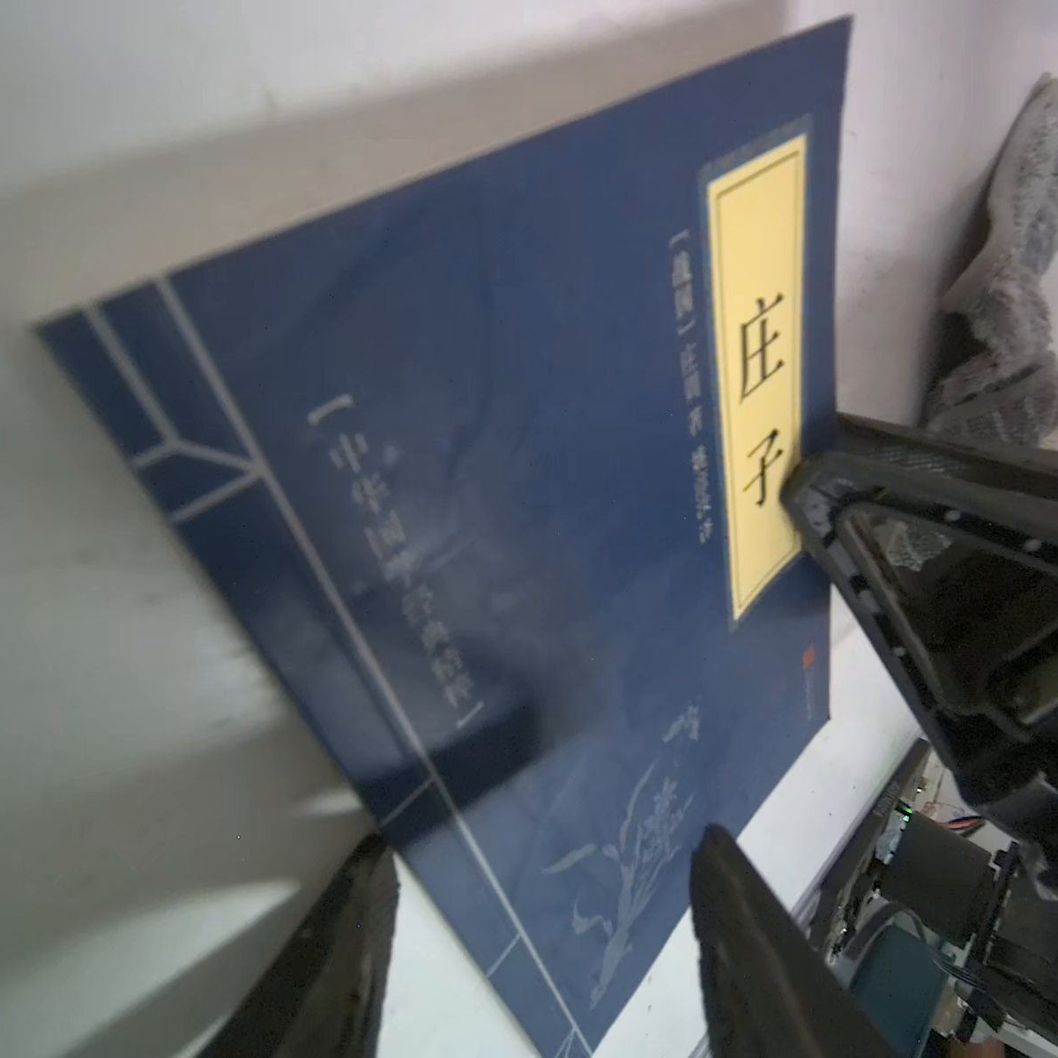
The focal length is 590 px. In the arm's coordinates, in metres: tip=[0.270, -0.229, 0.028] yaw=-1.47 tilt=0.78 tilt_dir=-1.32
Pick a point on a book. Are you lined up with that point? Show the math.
Book: pixel (464, 416)
Spot straight below the gripper: (485, 796)
Gap right in the picture ≈ -0.004 m
Gap up in the picture ≈ 0.066 m
Picture right, in the arm's axes = (cos(yaw), sin(yaw)) = (cos(-1.47), sin(-1.47)) = (0.101, -0.995)
Picture up, in the arm's axes = (-sin(yaw), cos(yaw)) = (0.995, 0.101)
Move = gap right × picture right + gap up × picture up = -0.004 × (0.101, -0.995) + 0.066 × (0.995, 0.101) = (0.065, 0.011) m
Target = tip + move = (0.270, -0.229) + (0.065, 0.011) = (0.335, -0.218) m
Distance to move = √(0.065² + 0.011²) = 0.066 m
Lined up (within 0.02 m)? 0.066 ≥ 0.02, so no
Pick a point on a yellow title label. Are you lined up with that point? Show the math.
Yellow title label: pixel (757, 200)
Spot straight below the gripper: (485, 796)
Gap right in the picture ≈ 0.059 m
Gap up in the picture ≈ 0.094 m
Picture right, in the arm's axes = (cos(yaw), sin(yaw)) = (cos(-1.47), sin(-1.47)) = (0.101, -0.995)
Picture up, in the arm's axes = (-sin(yaw), cos(yaw)) = (0.995, 0.101)
Move = gap right × picture right + gap up × picture up = 0.059 × (0.101, -0.995) + 0.094 × (0.995, 0.101) = (0.099, -0.049) m
Target = tip + move = (0.270, -0.229) + (0.099, -0.049) = (0.369, -0.278) m
Distance to move = √(0.099² + (-0.049)²) = 0.110 m
Lined up (within 0.02 m)? 0.110 ≥ 0.02, so no
